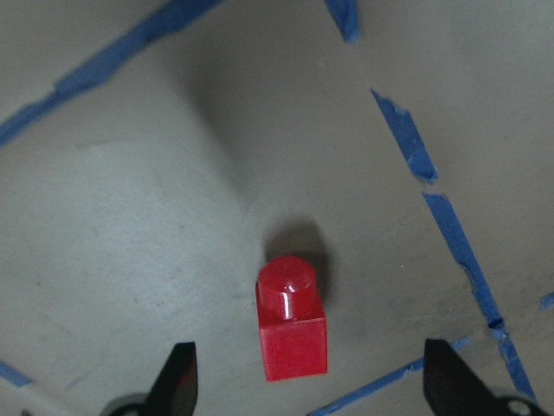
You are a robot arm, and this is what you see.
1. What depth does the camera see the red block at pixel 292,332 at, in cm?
Close to 18.5 cm.
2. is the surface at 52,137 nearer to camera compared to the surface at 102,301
Yep
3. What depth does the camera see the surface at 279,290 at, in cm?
That's 17.9 cm.
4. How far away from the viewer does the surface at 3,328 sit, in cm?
About 20.1 cm from the camera.
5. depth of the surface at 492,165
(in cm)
It's roughly 19.0 cm from the lens.
